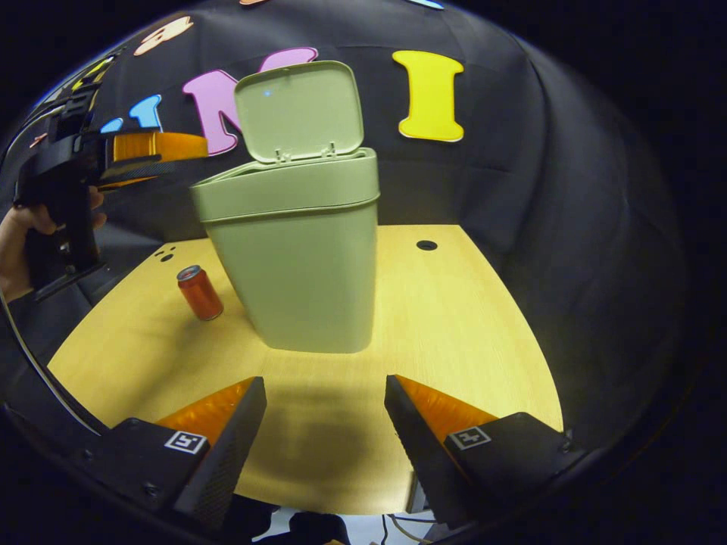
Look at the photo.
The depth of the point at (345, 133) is 318 millimetres.
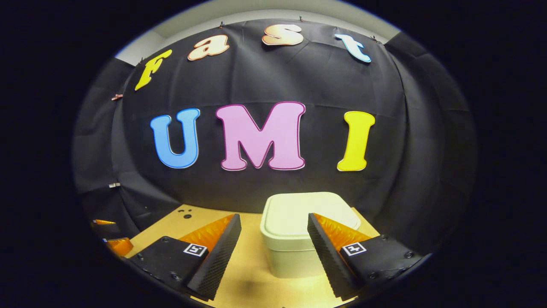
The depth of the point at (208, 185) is 613 millimetres.
